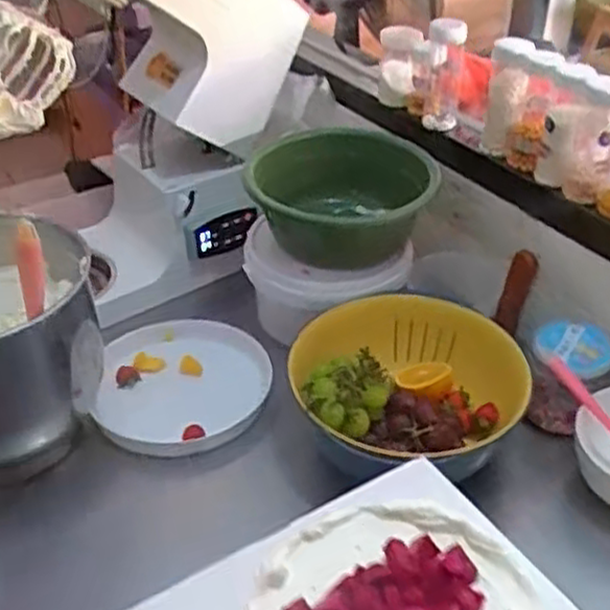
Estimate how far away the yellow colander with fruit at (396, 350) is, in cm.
83.1
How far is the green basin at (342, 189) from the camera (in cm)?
100.1
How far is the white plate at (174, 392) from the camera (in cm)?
87.4
